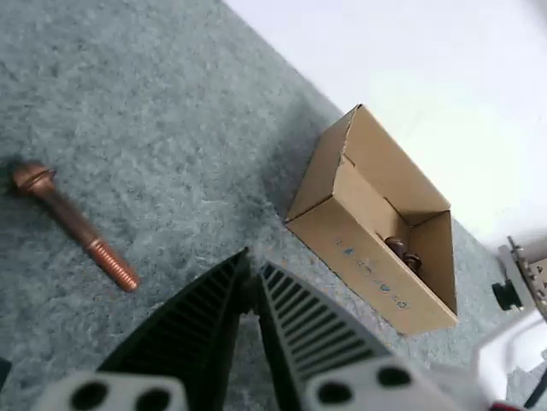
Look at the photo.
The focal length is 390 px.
### I want to know how far the point at 164,171 is from the camera.
(a) 0.240 m (b) 0.077 m (c) 0.136 m (d) 0.422 m
(a) 0.240 m

### Taking the point at 121,146 as the reference, how far behind it is the point at 381,260 in depth?
(a) 0.019 m (b) 0.057 m (c) 0.033 m
(b) 0.057 m

### Estimate how far from the lens the point at 248,42 is.
(a) 0.394 m (b) 0.184 m
(a) 0.394 m

### Are the camera and the point at 165,90 separated by more than 0.49 m?
(a) No (b) Yes
(a) No

### The point at 369,171 — depth?
(a) 0.605 m (b) 0.413 m
(b) 0.413 m

### The point at 156,171 is less than 0.35 m from camera, true?
(a) No (b) Yes
(b) Yes

